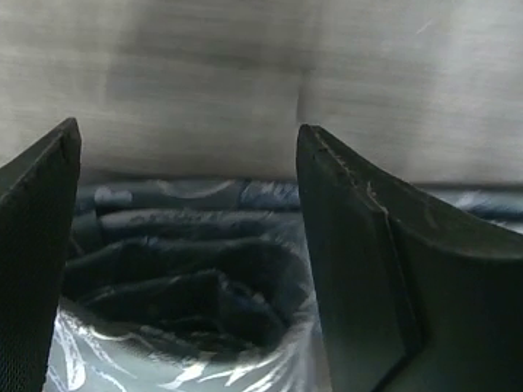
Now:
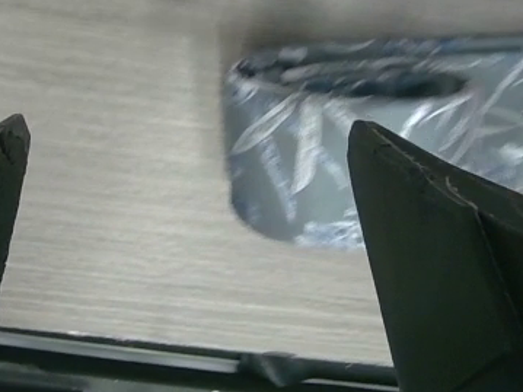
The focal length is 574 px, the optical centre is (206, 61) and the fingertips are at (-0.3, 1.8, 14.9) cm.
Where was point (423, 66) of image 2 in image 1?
[279, 232]
